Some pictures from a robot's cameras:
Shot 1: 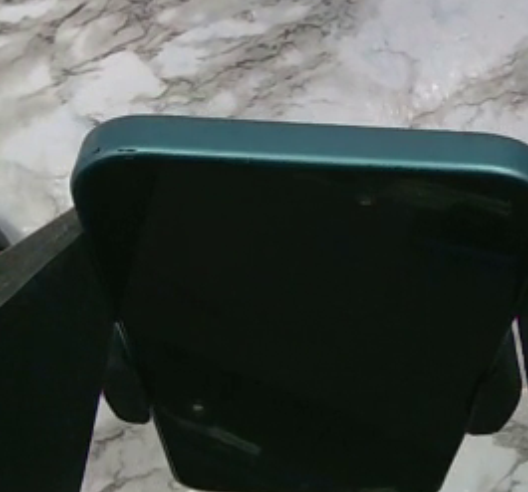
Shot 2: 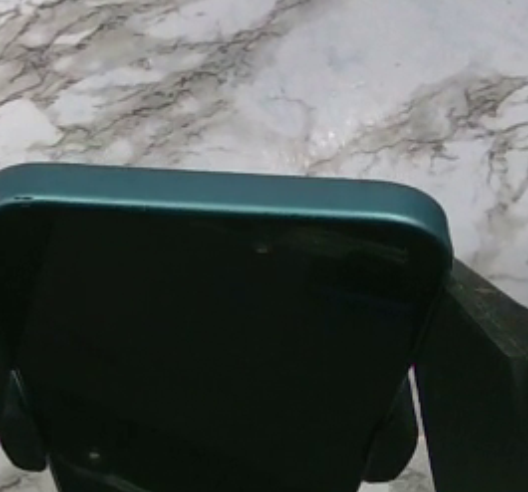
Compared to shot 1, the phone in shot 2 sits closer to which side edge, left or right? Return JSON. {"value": "left"}
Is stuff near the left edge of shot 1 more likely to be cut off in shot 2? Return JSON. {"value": "yes"}
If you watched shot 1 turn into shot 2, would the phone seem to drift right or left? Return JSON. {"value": "left"}
